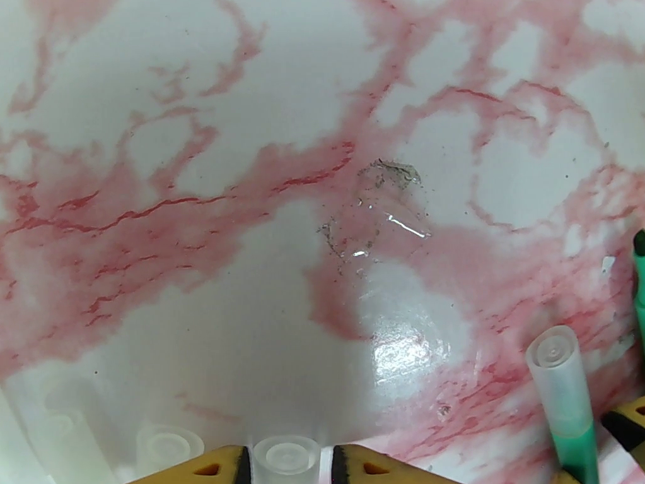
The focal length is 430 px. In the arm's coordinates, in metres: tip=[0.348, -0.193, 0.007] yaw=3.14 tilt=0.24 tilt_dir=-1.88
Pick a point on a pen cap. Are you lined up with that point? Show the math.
Pen cap: pixel (552, 355)
Going straight down, the gripper lands at: (266, 443)
Offset right in the picture ~ 0.077 m
Offset up in the picture ~ 0.017 m
Picture right, in the arm's axes = (cos(yaw), sin(yaw)) = (cos(3.14), sin(3.14)) = (-1.000, 0.002)
Picture up, in the arm's axes = (-sin(yaw), cos(yaw)) = (-0.002, -1.000)
Move = offset right * picture right + offset up * picture up = 0.077 * (-1.000, 0.002) + 0.017 * (-0.002, -1.000) = (-0.077, -0.017) m
Target = tip + move = (0.348, -0.193) + (-0.077, -0.017) = (0.271, -0.210) m
Distance to move = sqrt((-0.077)**2 + (-0.017)**2) = 0.079 m
Lined up (within 0.02 m)? 0.079 >= 0.02, so no
